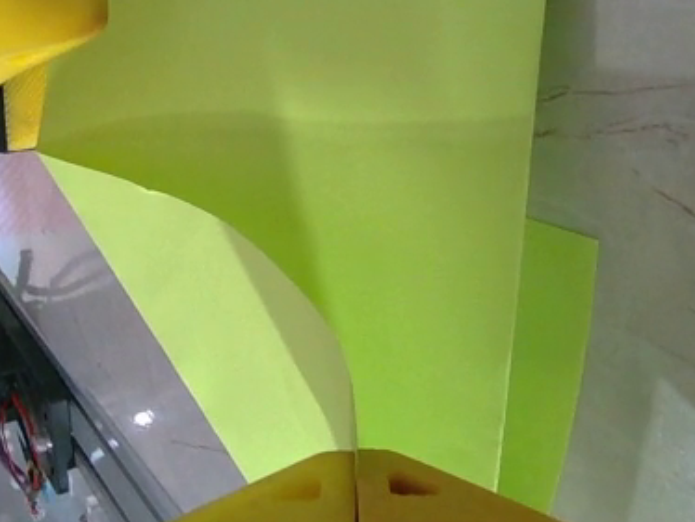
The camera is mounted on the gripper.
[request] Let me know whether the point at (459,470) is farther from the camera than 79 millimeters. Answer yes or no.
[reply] yes
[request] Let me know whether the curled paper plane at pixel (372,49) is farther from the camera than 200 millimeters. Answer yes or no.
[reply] no
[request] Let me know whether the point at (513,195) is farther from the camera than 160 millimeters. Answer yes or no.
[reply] no
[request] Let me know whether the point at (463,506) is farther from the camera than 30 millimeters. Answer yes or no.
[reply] yes
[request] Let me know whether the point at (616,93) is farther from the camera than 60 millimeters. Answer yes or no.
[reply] yes
